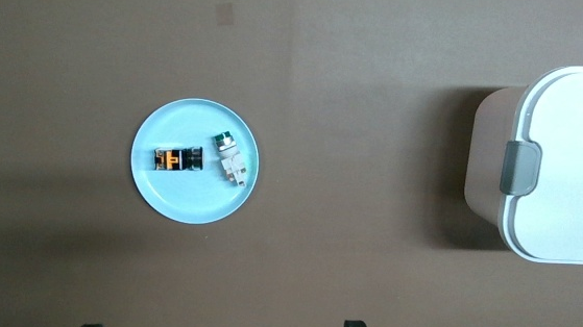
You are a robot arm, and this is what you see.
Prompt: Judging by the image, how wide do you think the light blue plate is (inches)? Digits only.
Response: 7

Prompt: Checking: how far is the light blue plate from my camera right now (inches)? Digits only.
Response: 24

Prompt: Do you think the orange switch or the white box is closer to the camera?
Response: white box

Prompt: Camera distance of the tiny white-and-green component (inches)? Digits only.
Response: 23

